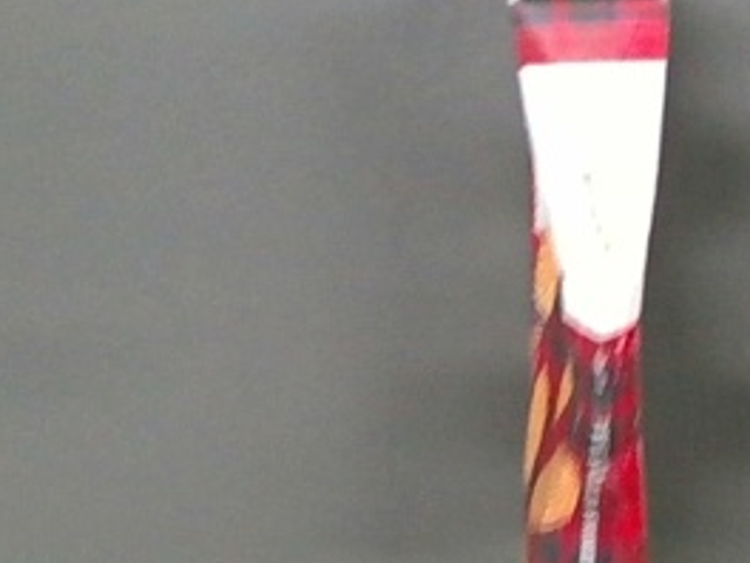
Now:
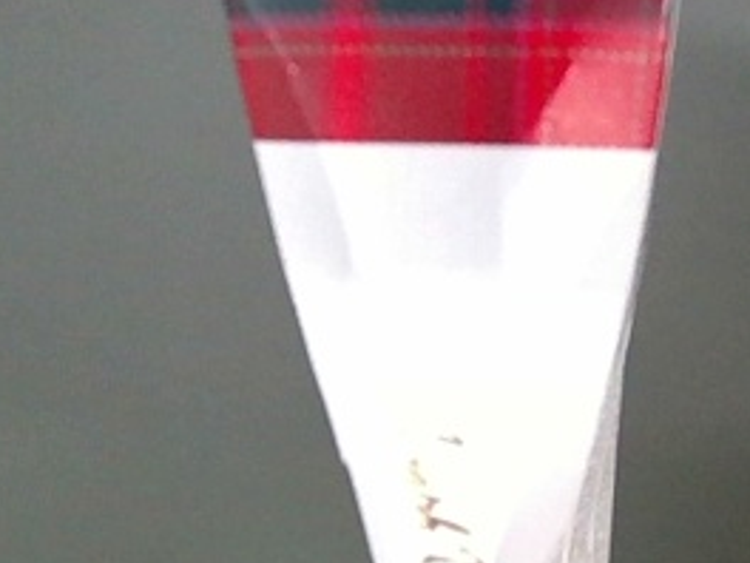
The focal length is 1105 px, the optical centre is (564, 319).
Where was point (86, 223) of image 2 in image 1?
[376, 555]
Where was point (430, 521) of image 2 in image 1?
moved
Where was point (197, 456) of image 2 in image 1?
out of view
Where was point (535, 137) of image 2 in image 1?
moved
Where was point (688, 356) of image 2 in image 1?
out of view
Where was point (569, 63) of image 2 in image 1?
moved
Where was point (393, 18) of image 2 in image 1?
moved
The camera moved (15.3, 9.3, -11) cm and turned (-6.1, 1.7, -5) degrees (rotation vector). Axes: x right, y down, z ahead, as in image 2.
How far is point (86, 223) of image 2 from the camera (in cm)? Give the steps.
Match in image 1: (376, 555)
Lens distortion: small
With the camera's turn undone = (376, 555) rotated by (6.1, -1.7, 5) degrees = (331, 417)
Shift in x = 331 - 86 = 245 px
Pixels from centre = 331 - 564 = -233 px
Depth = (focal length × move right - pixels from centre × move ahead) / shift = (1105 × 15.3 - (-233) × (-11)) / 245 = (16906.5 - 2563) / 245 = 14343.5 / 245 = 58.5 cm
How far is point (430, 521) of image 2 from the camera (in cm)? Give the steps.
Match in image 1: it moved, so can't triangulate
Depth by eye ≈ 11.1 cm
